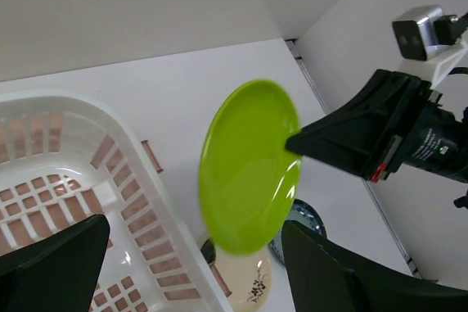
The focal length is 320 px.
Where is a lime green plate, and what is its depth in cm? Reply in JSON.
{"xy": [249, 174], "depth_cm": 29.1}
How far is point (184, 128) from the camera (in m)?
0.611
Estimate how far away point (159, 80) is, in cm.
61.7
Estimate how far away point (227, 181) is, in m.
0.269
